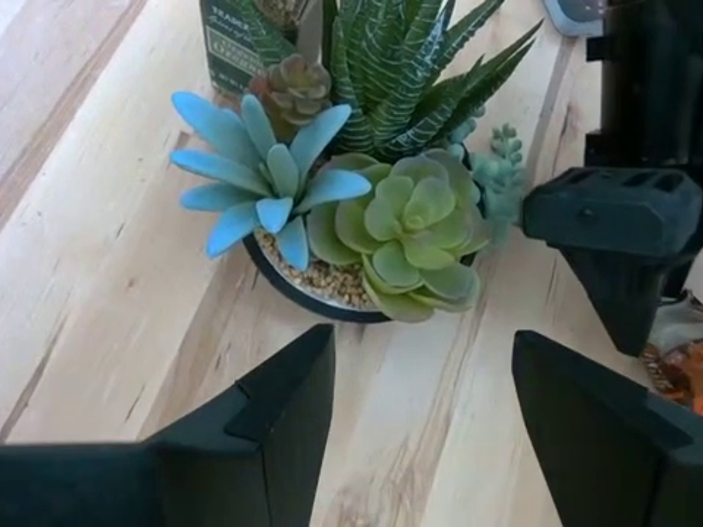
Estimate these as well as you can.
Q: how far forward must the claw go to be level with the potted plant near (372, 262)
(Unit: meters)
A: around 0.053 meters
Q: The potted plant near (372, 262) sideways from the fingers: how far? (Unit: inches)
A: left 0.6 inches
